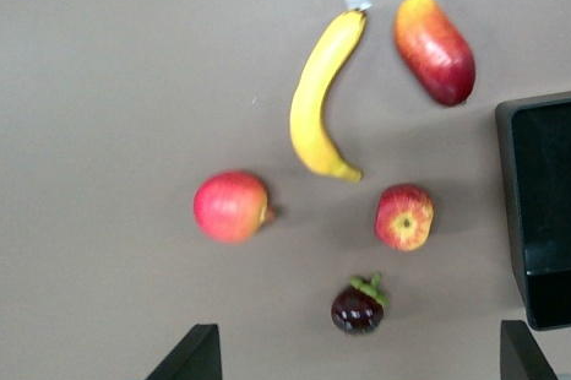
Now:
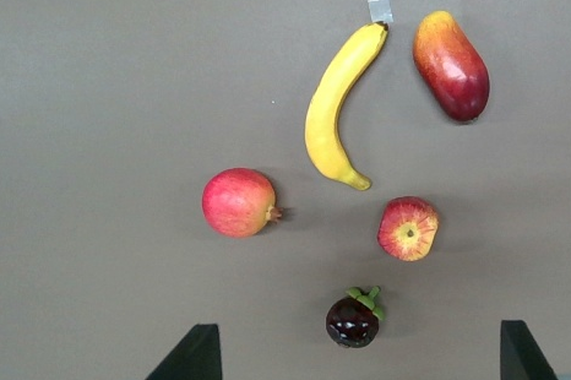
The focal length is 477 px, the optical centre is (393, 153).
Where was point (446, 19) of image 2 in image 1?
[426, 2]
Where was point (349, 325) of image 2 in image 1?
[354, 314]
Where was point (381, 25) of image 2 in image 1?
[359, 12]
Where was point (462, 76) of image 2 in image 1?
[447, 61]
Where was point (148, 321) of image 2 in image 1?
[154, 326]
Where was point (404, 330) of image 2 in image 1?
[408, 311]
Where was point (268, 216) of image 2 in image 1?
[262, 217]
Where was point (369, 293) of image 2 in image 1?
[371, 281]
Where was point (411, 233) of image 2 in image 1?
[407, 223]
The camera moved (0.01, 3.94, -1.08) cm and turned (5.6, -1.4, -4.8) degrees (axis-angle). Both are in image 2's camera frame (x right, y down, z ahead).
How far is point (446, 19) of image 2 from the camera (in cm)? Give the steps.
Match in image 1: (426, 2)
Lens distortion: small
With the camera's turn undone = (426, 2) rotated by (-5.6, 1.4, 4.8) degrees = (447, 55)
Shift in y = 55 − 19 = 36 px
Pixels from centre = 55 − 153 = -98 px
Depth = (focal length × move down − pixels from centre × move ahead) / shift = (477 × 3.94 − (-98) × (-1.08)) / 36 = (1879.38 − 105.84) / 36 = 1773.54 / 36 = 49.3 cm
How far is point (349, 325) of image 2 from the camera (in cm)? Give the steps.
Match in image 1: (354, 314)
Lens distortion: small
With the camera's turn undone = (354, 314) rotated by (-5.6, 1.4, 4.8) degrees = (349, 364)
Shift in y = 364 − 325 = 39 px
Pixels from centre = 364 − 153 = 211 px
Depth = (focal length × move down − pixels from centre × move ahead) / shift = (477 × 3.94 − 211 × (-1.08)) / 39 = (1879.38 − (-227.88)) / 39 = 2107.26 / 39 = 54.0 cm
